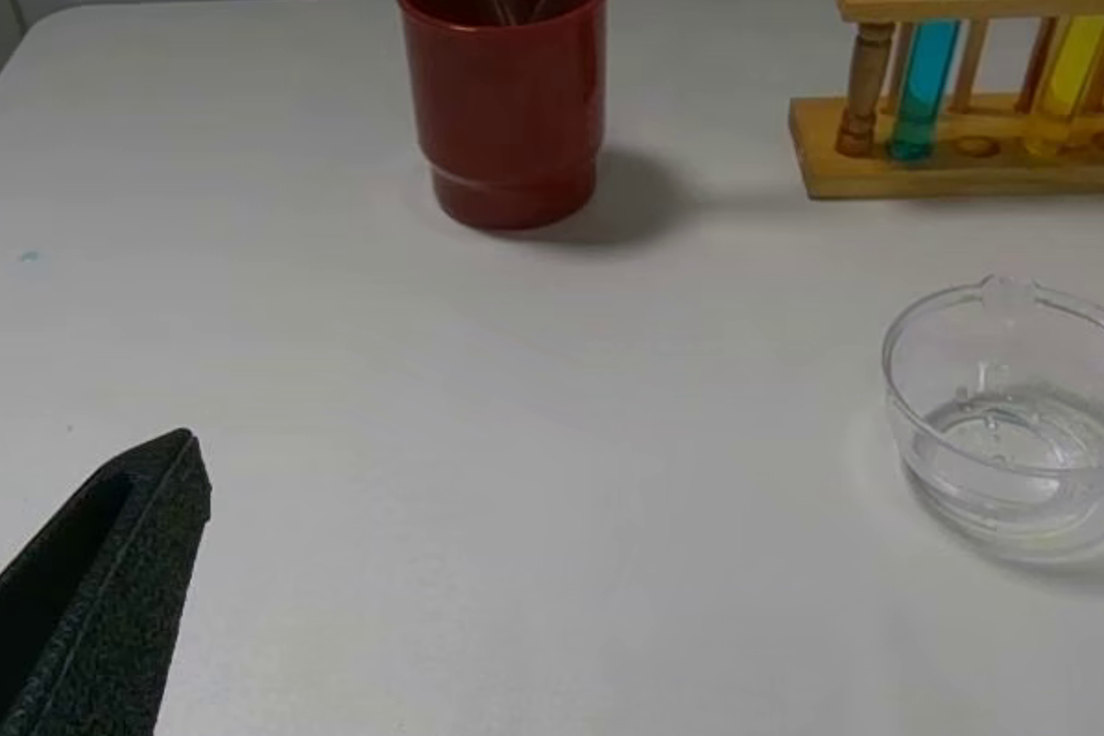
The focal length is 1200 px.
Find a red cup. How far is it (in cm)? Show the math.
Pixel: (504, 76)
Edge pixels: (412, 88), (602, 92)
Span in the image = √((602 - 412)² + (92 - 88)²) = 190 px
True span ≈ 7.2 cm
Depth = focal length · true span / span in the image = 1200 · 7.2 / 190 = 45.5 cm
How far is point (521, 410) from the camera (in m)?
0.413
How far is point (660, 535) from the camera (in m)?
0.373
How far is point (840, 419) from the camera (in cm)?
40.7
